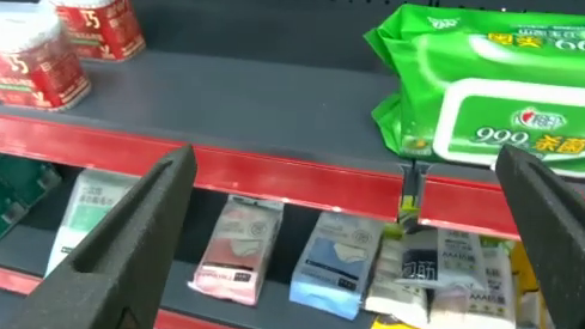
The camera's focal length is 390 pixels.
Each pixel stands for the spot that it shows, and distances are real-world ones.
Give me the direct distance from pixel (584, 166) to pixel (59, 58).
=> about 458 millimeters
How far from the camera would you say pixel (584, 166) is?
=> about 266 millimeters
Say the depth of pixel (488, 120).
=> about 257 millimeters
Depth to pixel (544, 28), please.
=> about 248 millimeters
I'd like the distance from the camera to pixel (500, 254).
=> about 661 millimeters
